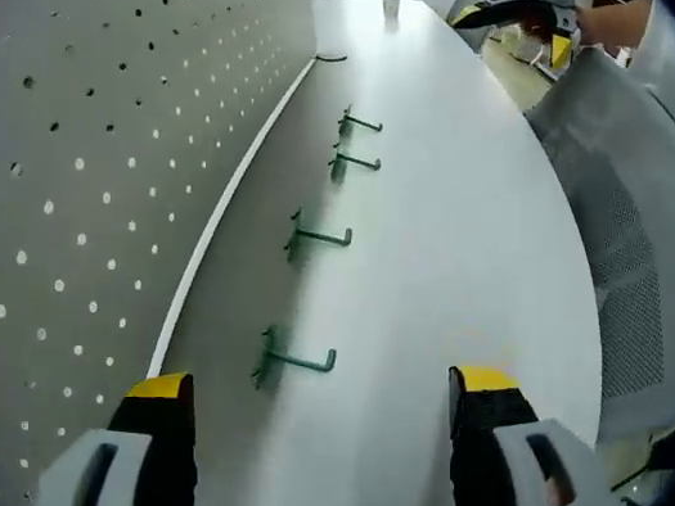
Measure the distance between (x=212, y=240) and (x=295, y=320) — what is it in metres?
0.099

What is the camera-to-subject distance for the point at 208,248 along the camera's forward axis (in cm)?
20.4

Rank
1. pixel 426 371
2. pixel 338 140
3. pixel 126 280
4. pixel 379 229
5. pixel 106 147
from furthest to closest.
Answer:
pixel 338 140 → pixel 379 229 → pixel 426 371 → pixel 126 280 → pixel 106 147

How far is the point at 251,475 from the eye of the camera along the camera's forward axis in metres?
0.119

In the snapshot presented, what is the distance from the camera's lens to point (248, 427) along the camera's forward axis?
0.449 ft

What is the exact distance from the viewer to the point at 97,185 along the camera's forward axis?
9.2 centimetres

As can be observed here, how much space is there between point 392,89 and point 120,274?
383 mm

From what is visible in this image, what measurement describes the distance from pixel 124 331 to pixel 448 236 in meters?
0.237

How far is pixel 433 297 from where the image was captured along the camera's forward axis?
7.01 inches

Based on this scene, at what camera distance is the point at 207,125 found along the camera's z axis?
0.176m

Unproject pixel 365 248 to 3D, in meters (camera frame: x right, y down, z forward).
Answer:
(0.021, -0.003, 0.200)

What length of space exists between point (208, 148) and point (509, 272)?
0.257 m

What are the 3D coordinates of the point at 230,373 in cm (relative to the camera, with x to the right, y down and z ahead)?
(-6.8, 7.9, 15.5)

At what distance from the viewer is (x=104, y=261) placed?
10.5 cm

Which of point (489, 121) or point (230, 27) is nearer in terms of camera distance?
point (230, 27)

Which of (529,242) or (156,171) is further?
(529,242)

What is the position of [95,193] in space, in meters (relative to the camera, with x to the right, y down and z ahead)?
(-0.119, -0.029, 0.092)

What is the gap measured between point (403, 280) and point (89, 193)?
0.649ft

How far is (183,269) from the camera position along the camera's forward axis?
17.9cm

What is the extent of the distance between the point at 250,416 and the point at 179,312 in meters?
0.093

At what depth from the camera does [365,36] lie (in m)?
0.500

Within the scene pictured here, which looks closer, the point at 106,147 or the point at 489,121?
the point at 106,147

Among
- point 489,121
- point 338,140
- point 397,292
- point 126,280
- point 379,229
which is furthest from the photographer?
point 489,121
